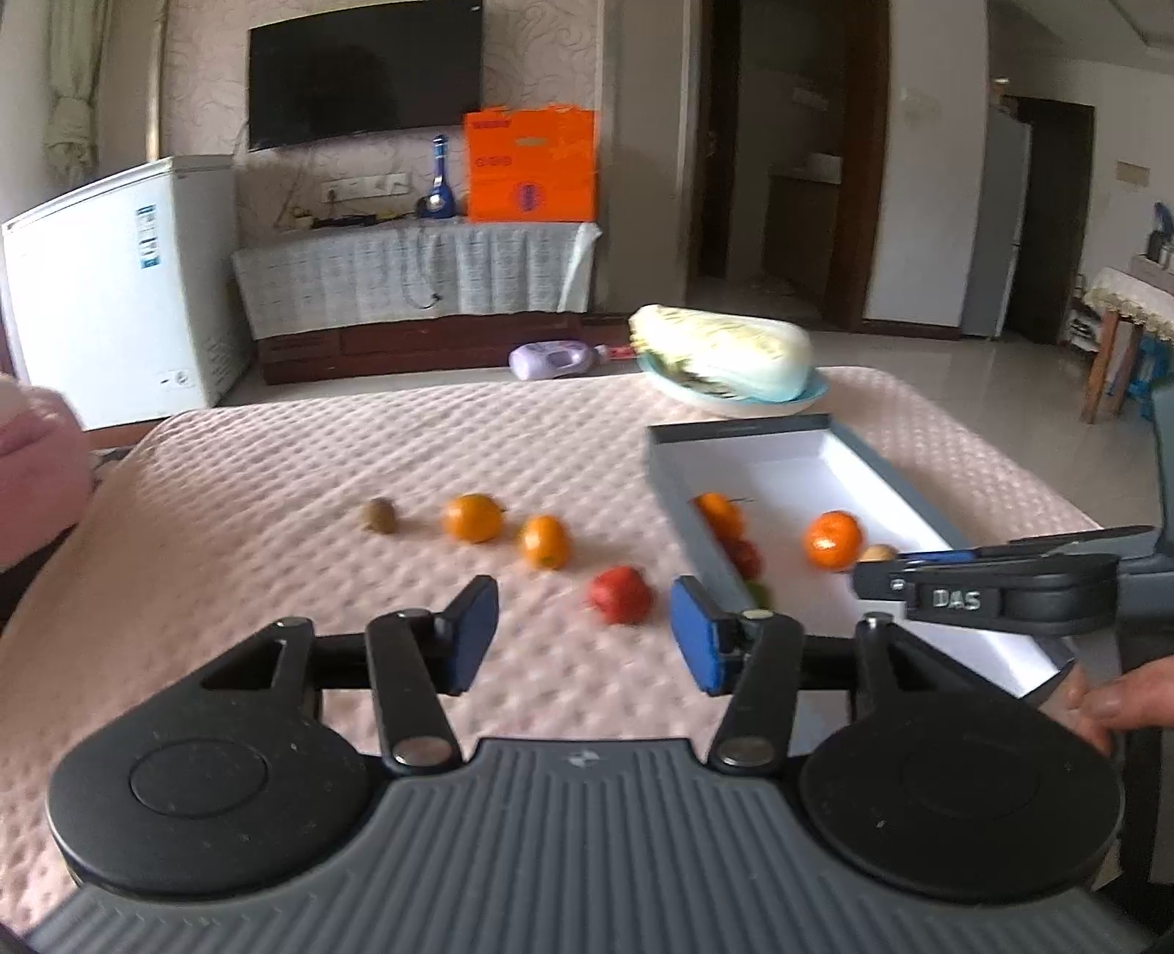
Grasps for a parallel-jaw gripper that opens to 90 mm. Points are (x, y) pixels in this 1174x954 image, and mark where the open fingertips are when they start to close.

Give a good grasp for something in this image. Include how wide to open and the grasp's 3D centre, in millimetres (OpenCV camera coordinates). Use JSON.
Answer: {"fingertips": [[353, 529], [409, 514]], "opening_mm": 41, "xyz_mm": [-142, 42, 361]}

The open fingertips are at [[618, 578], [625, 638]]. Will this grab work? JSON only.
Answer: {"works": true}

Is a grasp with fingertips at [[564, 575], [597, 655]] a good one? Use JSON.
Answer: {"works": false, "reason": "slips"}

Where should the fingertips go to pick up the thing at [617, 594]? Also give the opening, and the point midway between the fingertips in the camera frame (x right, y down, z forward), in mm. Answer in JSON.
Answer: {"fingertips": [[586, 630], [658, 591]], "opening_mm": 52, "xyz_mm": [21, 83, 298]}

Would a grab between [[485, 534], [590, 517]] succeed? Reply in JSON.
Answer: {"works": false, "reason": "misses"}

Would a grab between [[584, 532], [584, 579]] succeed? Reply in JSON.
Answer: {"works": false, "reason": "slips"}

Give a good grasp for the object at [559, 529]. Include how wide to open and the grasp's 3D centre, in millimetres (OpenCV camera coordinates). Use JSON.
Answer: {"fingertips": [[489, 562], [601, 543]], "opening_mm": 72, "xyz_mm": [-25, 58, 339]}

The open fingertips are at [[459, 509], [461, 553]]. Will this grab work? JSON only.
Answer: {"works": true}

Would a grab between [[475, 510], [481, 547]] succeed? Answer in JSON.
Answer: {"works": true}

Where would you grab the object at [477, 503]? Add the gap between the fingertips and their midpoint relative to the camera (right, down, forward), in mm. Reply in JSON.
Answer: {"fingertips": [[415, 540], [538, 512]], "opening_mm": 86, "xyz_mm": [-72, 44, 359]}

